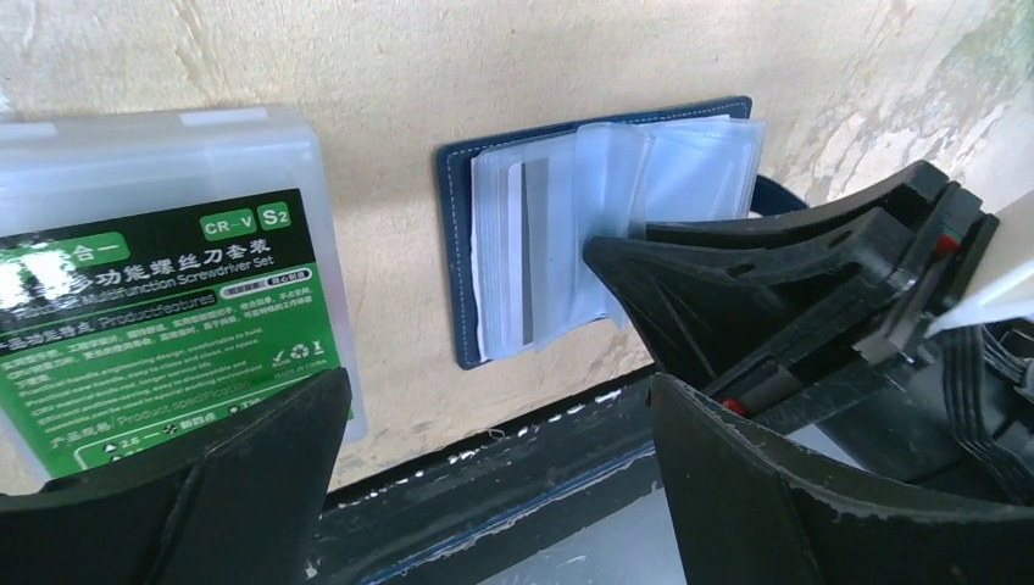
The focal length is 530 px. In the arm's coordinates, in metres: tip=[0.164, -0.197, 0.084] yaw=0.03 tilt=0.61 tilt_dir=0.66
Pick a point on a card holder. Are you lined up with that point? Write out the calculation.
Card holder: at (454, 157)
Spot straight below the gripper: (407, 276)
Offset right in the image ≈ 0.020 m
Offset up in the image ≈ 0.045 m
Image right, in the arm's axes = (cos(yaw), sin(yaw)) = (cos(0.03), sin(0.03)) = (1.000, 0.030)
Image up, in the arm's axes = (-sin(yaw), cos(yaw)) = (-0.030, 1.000)
Move = offset right × image right + offset up × image up = 0.020 × (1.000, 0.030) + 0.045 × (-0.030, 1.000) = (0.019, 0.046) m
Target = tip + move = (0.164, -0.197) + (0.019, 0.046) = (0.183, -0.151) m
Distance to move = √(0.019² + 0.046²) = 0.050 m
Lined up (within 0.02 m)? 0.050 ≥ 0.02, so no
